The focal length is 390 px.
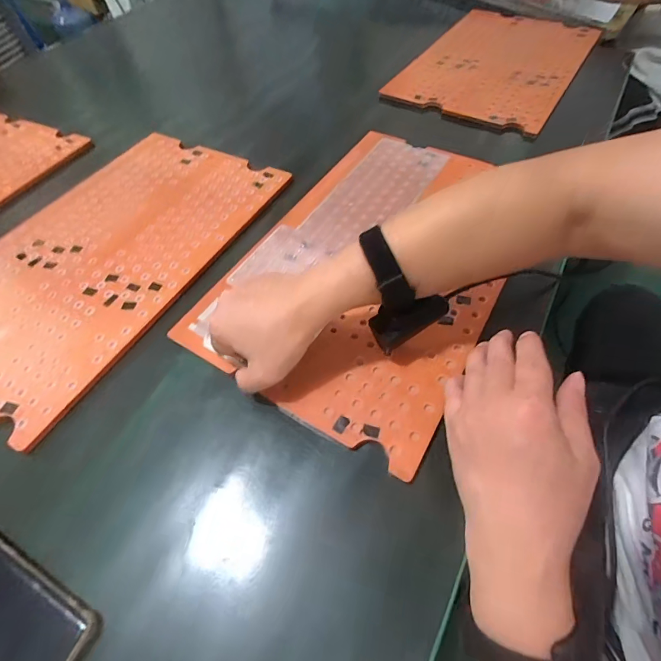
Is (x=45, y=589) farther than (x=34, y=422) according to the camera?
No

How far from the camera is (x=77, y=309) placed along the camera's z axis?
0.439m

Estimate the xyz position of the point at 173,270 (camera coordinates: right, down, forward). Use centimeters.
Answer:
(-18.2, -7.4, 45.9)

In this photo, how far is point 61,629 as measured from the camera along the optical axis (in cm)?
28.5

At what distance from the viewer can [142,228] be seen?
50.5 cm

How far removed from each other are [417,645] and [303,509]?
0.398ft

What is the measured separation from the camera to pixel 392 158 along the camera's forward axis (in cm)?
54.0

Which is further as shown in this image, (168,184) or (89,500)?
(168,184)

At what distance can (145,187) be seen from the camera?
1.813 feet

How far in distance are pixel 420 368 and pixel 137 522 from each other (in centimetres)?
26.9

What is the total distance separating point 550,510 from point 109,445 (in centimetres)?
35.3

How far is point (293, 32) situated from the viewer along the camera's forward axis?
3.367ft

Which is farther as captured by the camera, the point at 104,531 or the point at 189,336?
the point at 189,336

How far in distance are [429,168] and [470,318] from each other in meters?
0.251

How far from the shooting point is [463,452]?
25.4cm

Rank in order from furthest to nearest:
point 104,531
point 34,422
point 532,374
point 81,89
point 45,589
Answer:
point 81,89, point 34,422, point 104,531, point 45,589, point 532,374

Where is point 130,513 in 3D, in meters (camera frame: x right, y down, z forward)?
(-0.161, 0.146, 0.339)

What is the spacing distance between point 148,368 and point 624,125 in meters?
1.039

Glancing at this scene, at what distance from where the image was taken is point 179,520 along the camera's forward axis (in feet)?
1.106

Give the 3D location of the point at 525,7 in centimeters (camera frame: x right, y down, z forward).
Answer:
(39.0, -64.7, 70.3)

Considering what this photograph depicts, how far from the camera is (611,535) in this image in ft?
1.054

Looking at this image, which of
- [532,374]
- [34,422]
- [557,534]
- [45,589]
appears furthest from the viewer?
[34,422]

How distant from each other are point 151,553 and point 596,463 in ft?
1.058
